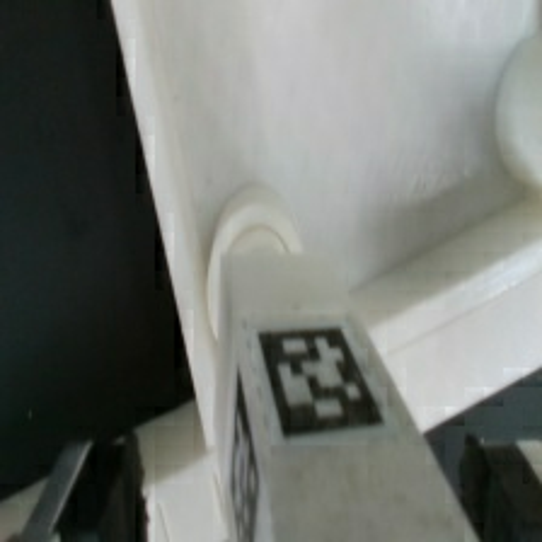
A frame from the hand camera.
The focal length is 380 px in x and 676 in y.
Question: By how much does the camera's distance to the spot at (497,168) exceed its distance to the spot at (405,347)? Use a full sentence.
Answer: The front-to-back separation from the spot at (405,347) back to the spot at (497,168) is 20 mm.

Question: distance the spot at (405,347) and the spot at (497,364)
Use a full sentence.
Answer: distance from the spot at (405,347) to the spot at (497,364) is roughly 34 mm

Question: From the camera's point of view, which is nearer: the spot at (281,460) or the spot at (44,354)? Use a full sentence.
Answer: Of the spot at (281,460) and the spot at (44,354), nearest the camera position is the spot at (281,460).

